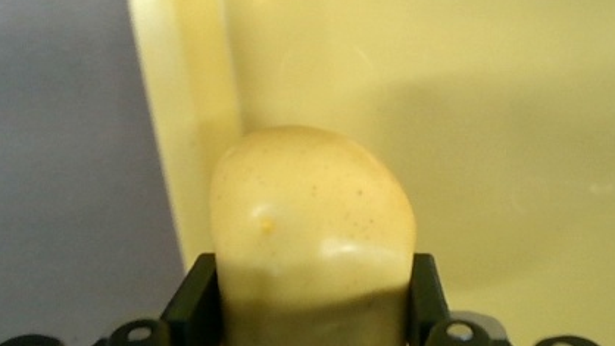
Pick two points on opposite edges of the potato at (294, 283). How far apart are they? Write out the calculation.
Physical span ≈ 4.5 cm
Endpoints: (219, 283), (408, 283)
Apparent span = 408 - 219 = 189 px
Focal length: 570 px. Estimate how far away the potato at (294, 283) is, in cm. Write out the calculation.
Depth = focal length · physical span / apparent span = 570 · 4.5 / 189 = 13.6 cm
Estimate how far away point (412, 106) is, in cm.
21.8
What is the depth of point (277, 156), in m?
0.139
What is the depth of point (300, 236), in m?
0.127
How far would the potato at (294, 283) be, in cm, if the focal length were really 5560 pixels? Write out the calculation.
Depth = focal length · physical span / apparent span = 5560 · 4.5 / 189 = 132.4 cm
